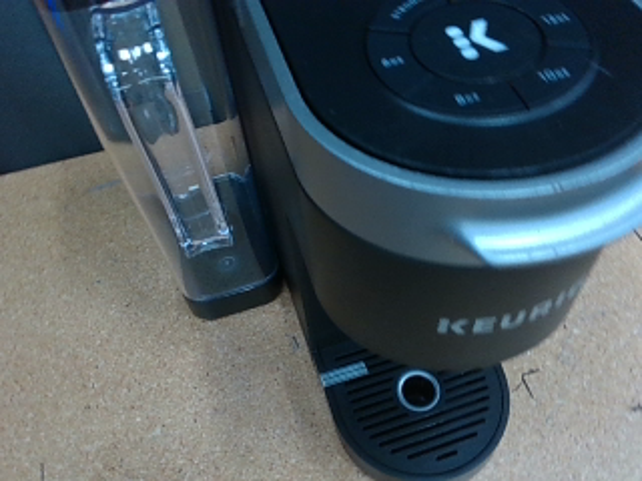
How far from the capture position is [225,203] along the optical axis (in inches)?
15.22

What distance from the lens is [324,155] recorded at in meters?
0.167

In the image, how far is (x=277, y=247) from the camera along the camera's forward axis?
1.391ft

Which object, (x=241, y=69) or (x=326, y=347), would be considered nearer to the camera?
(x=241, y=69)

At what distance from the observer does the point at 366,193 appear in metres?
0.166

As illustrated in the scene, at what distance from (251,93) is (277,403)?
24.8cm

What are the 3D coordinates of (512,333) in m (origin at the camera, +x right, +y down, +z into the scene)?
(0.065, 0.033, 0.220)

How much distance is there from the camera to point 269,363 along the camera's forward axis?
0.457 meters

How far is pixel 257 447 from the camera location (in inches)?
16.64

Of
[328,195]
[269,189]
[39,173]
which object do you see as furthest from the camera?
[39,173]

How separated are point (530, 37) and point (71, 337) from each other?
0.419 metres

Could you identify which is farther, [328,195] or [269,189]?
[269,189]

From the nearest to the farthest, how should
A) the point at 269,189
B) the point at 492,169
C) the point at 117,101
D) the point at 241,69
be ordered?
the point at 492,169 → the point at 117,101 → the point at 241,69 → the point at 269,189

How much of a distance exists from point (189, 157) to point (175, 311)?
0.233 meters

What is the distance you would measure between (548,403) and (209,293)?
0.254m

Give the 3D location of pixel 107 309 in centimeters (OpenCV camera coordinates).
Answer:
(-17.8, 5.6, 49.3)

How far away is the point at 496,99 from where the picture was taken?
6.61 inches

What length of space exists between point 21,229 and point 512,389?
0.430m

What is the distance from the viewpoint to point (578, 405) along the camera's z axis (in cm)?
42.7

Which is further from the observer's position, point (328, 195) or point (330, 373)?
point (330, 373)

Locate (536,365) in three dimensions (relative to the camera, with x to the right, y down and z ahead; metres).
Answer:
(0.148, 0.091, 0.445)

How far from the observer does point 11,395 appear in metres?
0.456

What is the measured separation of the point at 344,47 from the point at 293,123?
3.0 centimetres
